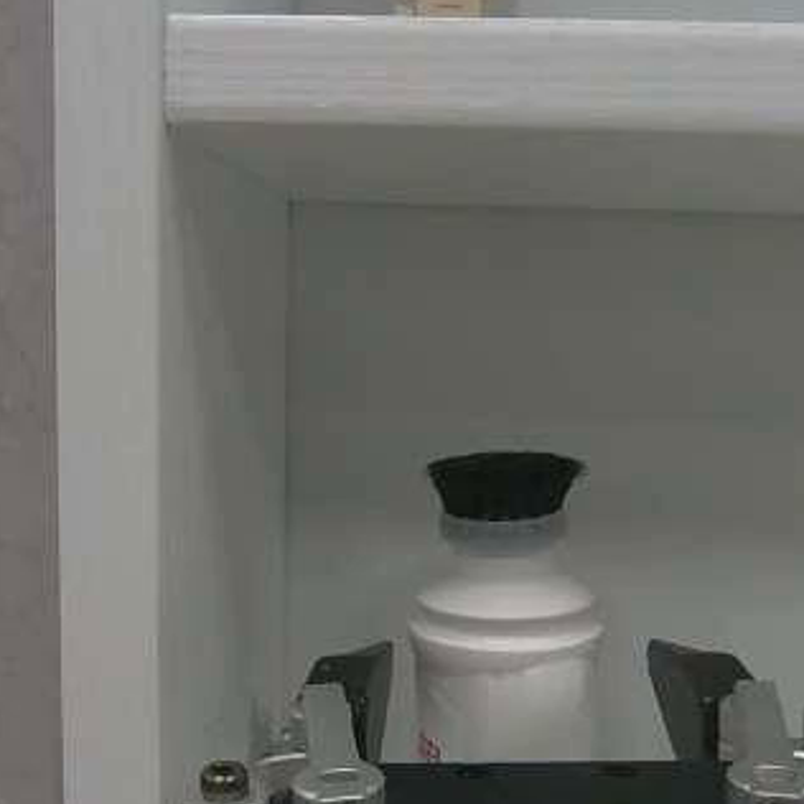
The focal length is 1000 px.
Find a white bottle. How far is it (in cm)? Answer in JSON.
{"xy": [505, 634], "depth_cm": 19.4}
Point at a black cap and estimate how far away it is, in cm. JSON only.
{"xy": [522, 484], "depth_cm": 19.6}
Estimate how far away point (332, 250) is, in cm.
25.4
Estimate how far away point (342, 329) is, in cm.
25.7
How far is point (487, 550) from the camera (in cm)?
19.7
